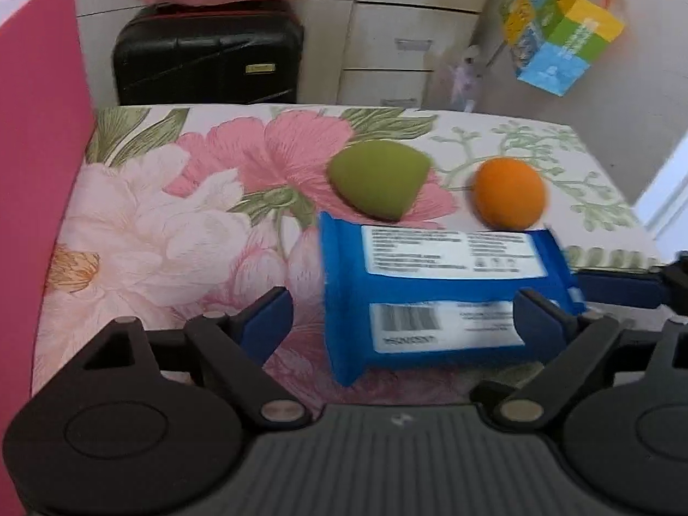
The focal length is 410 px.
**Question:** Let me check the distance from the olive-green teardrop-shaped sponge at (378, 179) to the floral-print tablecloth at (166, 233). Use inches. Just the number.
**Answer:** 4.3

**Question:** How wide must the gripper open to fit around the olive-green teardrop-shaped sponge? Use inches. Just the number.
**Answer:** 1.8

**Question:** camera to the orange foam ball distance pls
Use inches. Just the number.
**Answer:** 8.6

